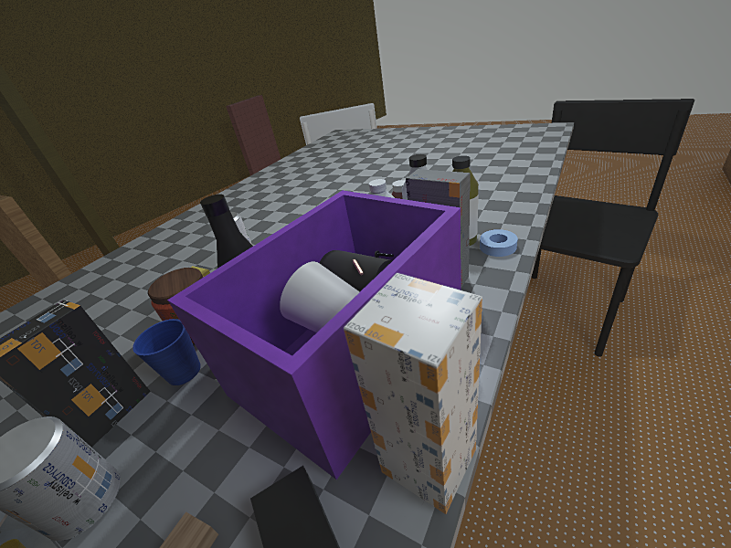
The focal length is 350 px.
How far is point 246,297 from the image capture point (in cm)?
44.8

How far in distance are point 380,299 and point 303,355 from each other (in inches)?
3.13

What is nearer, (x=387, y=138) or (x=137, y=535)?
(x=137, y=535)

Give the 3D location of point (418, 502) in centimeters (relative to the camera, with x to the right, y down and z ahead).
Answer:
(5.0, 21.9, 33.8)

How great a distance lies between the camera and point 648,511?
977 millimetres

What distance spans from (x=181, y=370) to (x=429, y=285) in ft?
1.31

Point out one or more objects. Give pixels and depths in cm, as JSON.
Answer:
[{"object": "can", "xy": [54, 479], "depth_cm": 32.7}, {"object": "box", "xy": [419, 382], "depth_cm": 22.8}]

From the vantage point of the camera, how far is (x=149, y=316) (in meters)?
0.66

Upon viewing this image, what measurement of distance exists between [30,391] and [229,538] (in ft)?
0.88

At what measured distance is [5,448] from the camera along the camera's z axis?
0.33 metres

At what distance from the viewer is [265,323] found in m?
0.48

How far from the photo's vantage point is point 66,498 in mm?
338

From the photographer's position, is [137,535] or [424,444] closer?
[424,444]

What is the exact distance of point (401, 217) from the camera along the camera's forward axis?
50.1cm

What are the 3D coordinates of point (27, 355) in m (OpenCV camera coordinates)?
(-0.360, 0.087, 0.376)

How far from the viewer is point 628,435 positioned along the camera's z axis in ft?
3.77

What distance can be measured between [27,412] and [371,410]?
54.7 centimetres

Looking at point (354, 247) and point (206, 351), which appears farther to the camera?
point (354, 247)
